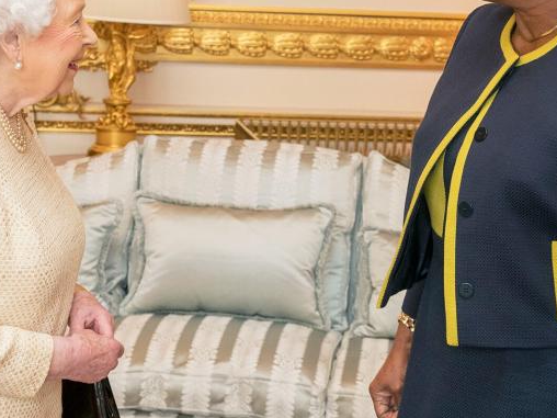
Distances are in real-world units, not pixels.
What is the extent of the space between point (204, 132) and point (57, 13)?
3884 millimetres

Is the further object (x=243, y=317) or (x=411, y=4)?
(x=411, y=4)

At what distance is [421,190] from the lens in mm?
2100

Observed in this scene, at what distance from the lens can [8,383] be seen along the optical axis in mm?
1859

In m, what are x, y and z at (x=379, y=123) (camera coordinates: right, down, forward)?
(0.47, -0.40, 5.80)

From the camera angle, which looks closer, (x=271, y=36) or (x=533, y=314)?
(x=533, y=314)

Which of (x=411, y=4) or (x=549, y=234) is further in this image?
(x=411, y=4)

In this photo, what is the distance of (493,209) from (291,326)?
2087mm

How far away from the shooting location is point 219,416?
366 cm

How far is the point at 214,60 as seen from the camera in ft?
19.0

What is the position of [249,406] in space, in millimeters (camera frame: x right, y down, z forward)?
(-83, 567, 3625)

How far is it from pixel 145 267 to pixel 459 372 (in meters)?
2.12

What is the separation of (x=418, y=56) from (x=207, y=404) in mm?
2667

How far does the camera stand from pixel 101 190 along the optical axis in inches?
165

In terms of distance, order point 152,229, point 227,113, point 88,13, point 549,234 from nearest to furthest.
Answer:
point 549,234 < point 152,229 < point 88,13 < point 227,113

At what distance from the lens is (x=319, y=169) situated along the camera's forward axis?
4125mm

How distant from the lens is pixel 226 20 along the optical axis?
5741 mm

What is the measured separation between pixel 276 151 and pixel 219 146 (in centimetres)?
20

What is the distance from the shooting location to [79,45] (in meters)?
1.96

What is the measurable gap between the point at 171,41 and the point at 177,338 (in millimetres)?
2281

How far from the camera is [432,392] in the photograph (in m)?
2.12

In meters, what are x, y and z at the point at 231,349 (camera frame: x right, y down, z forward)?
(-0.14, 0.42, 3.73)

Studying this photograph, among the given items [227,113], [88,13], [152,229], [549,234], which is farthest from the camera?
[227,113]
